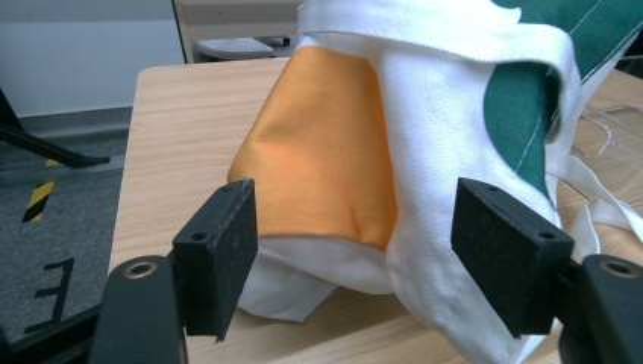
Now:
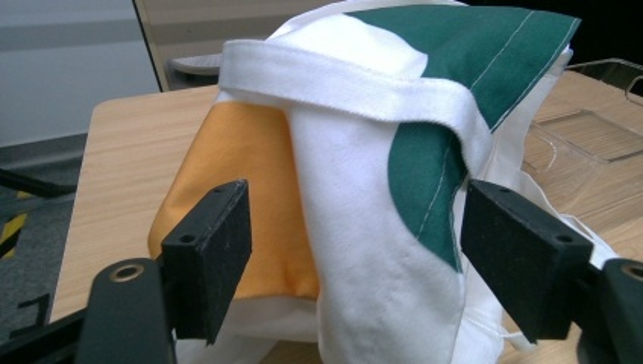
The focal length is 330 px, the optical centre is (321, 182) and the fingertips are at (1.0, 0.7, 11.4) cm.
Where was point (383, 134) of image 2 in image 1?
[479, 77]
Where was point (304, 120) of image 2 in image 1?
[397, 61]
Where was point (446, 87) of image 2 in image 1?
[548, 31]
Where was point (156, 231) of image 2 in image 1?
[240, 164]
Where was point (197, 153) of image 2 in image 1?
[282, 93]
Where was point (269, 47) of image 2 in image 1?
out of view
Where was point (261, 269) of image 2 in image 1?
[334, 211]
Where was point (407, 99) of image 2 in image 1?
[506, 42]
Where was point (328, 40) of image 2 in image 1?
out of view
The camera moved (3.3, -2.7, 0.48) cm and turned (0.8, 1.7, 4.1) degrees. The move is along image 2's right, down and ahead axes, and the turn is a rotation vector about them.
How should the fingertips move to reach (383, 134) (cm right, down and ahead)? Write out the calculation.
Same point in image 1: (479, 77)
Lens distortion: small
Without the rotation = (479, 77) rotated by (-0.8, -1.7, -4.1) degrees = (459, 73)
Parallax in x = 459 − 383 = 76 px
Pixels from centre = 459 − 321 = 138 px
Depth = (focal length × move right − pixels from centre × move ahead) ÷ parallax = (330 × 3.3 − 138 × 0.48) ÷ 76 = (1089 − 66.24) ÷ 76 = 1022.76 ÷ 76 = 13.5 cm
Right of the camera = (x − centre x) × depth ÷ focal length = (383 − 321) × 13.5 ÷ 330 = 2.5 cm
Down from the camera = (y − centre y) × depth ÷ focal length = (134 − 182) × 13.5 ÷ 330 = -2.0 cm
Offset = (right, down, depth) − fingertips = (2.5, -2.0, 13.5) − (1.0, 0.7, 11.4) = (1.5, -2.7, 2.1) cm
Is that point where the fingertips would close? no
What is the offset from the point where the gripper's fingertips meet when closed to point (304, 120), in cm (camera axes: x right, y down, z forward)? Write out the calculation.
Same point in image 1: (397, 61)
Lens distortion: small
Without the rotation = (397, 61) rotated by (-0.8, -1.7, -4.1) degrees = (378, 62)
Parallax in x = 378 − 304 = 74 px
Pixels from centre = 378 − 321 = 57 px
Depth = (focal length × move right − pixels from centre × move ahead) ÷ parallax = (330 × 3.3 − 57 × 0.48) ÷ 74 = (1089 − 27.36) ÷ 74 = 1061.64 ÷ 74 = 14.3 cm
Right of the camera = (x − centre x) × depth ÷ focal length = (304 − 321) × 14.3 ÷ 330 = -0.7 cm
Down from the camera = (y − centre y) × depth ÷ focal length = (120 − 182) × 14.3 ÷ 330 = -2.7 cm
Offset = (right, down, depth) − fingertips = (-0.7, -2.7, 14.3) − (1.0, 0.7, 11.4) = (-1.7, -3.4, 2.9) cm
Is that point where the fingertips would close? no
